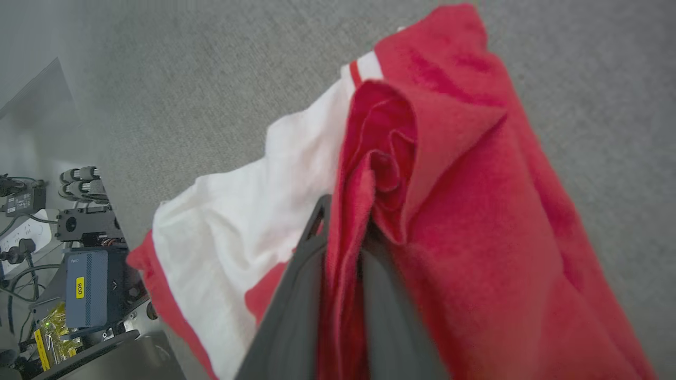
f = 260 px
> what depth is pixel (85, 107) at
17.8 centimetres
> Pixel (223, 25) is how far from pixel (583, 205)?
18.7 centimetres
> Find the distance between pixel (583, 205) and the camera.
9.2 centimetres
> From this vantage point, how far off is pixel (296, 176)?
9.9 centimetres
